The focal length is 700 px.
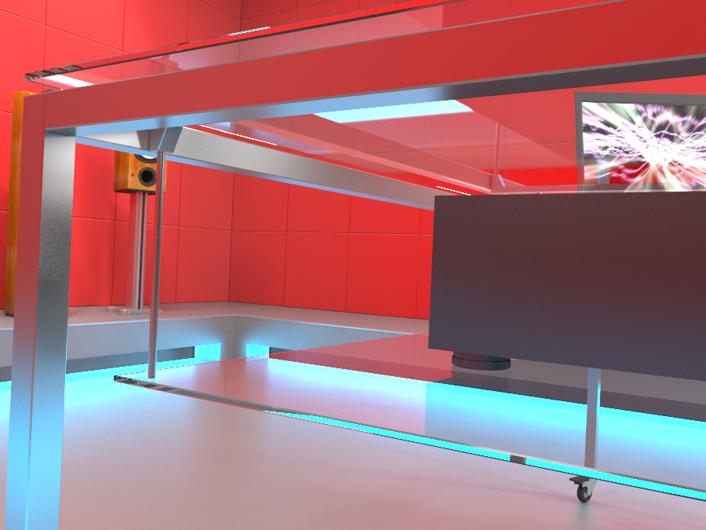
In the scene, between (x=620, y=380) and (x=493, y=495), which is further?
(x=493, y=495)

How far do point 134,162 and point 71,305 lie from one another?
3.06 ft

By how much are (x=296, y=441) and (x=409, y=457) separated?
36 cm

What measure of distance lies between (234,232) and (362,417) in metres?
4.59

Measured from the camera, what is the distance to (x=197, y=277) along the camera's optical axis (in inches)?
184

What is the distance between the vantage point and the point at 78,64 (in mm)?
432

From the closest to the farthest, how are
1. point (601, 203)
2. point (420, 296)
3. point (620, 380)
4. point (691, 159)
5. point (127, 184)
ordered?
point (601, 203)
point (620, 380)
point (691, 159)
point (127, 184)
point (420, 296)

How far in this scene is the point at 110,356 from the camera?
339 centimetres

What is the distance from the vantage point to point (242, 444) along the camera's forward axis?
2.13 m

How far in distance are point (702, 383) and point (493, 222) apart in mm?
231

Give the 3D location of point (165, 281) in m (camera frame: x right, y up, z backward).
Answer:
(-1.20, -0.11, -4.43)

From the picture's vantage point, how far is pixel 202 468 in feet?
6.14

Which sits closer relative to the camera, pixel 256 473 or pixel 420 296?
pixel 256 473

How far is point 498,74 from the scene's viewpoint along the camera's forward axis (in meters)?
0.28

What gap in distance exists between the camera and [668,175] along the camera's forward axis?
0.78 metres

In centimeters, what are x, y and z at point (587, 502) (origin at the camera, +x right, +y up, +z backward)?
(58, -59, -174)

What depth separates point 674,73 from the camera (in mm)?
264

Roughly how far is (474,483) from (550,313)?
139 centimetres

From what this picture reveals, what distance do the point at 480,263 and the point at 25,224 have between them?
0.37m

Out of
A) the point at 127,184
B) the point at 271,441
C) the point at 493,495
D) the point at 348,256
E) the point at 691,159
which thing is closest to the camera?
the point at 691,159

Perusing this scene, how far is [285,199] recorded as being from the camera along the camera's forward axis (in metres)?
4.67

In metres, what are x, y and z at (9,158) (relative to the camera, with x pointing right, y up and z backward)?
(-1.75, 0.54, -3.53)
